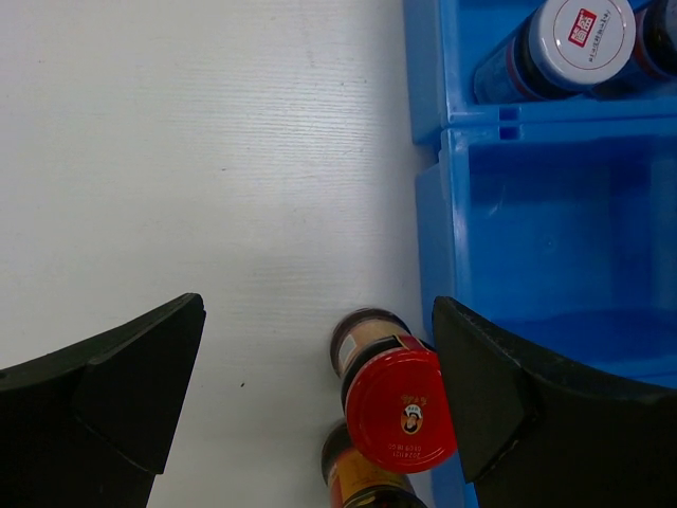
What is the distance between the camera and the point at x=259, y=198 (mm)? 332 mm
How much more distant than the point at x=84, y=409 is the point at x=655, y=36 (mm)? 189 mm
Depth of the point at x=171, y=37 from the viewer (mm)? 320 mm
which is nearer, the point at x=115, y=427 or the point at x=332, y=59 the point at x=115, y=427
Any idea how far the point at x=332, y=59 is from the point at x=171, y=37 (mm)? 126 mm
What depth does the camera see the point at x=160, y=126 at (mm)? 324 mm
